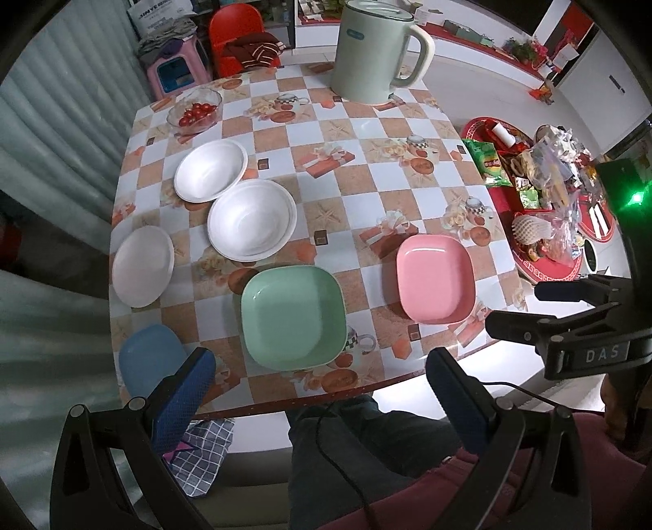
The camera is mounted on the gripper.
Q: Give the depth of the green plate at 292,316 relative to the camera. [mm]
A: 361
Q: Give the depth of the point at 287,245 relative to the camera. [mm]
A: 384
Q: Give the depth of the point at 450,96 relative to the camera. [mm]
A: 1120
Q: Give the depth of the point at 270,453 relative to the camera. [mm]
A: 742
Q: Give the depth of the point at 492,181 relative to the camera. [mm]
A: 553
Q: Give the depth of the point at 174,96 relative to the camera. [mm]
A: 469
